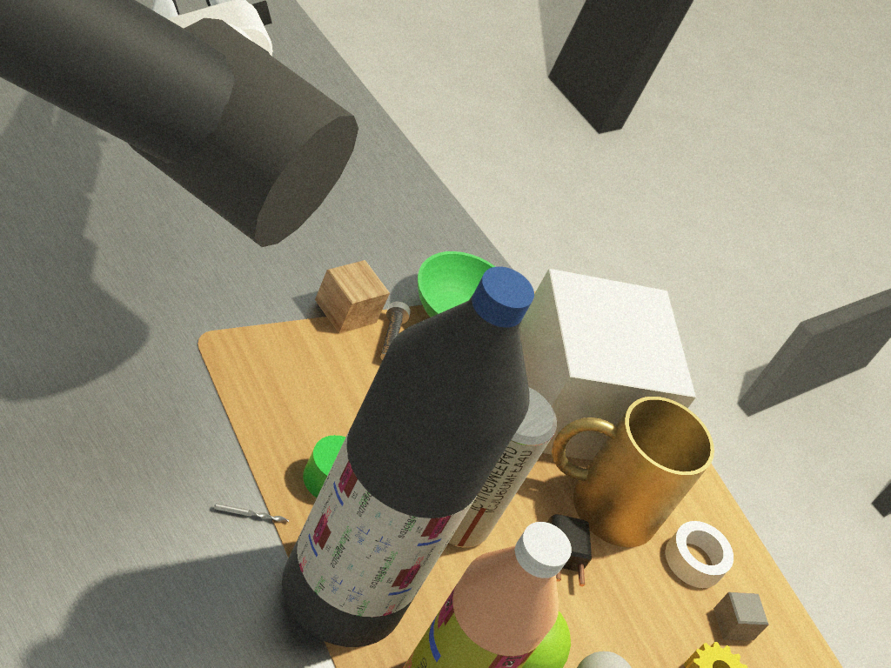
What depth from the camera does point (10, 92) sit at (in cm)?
117.3

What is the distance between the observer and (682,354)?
3.591ft

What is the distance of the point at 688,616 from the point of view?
104.4cm

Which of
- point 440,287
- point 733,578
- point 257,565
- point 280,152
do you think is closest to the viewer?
point 280,152

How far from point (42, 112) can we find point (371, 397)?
0.525 m

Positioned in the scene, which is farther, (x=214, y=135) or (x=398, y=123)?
(x=398, y=123)

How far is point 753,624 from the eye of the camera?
1028mm

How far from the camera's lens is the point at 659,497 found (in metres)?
1.022

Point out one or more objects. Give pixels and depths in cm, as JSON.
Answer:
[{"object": "block", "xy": [740, 616], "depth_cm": 102.6}, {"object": "box", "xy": [600, 351], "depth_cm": 106.4}]

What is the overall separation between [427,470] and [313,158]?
0.236 meters

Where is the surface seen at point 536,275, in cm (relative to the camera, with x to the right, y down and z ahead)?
(17.3, -11.2, 263.8)

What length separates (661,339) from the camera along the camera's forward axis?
109.8 cm

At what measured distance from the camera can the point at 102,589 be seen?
2.935 ft

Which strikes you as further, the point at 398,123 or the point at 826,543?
the point at 398,123

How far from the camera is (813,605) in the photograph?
2.316 meters

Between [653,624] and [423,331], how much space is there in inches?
14.66

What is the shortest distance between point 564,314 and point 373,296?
15.2cm

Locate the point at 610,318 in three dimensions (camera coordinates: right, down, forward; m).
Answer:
(0.130, -0.012, 1.093)
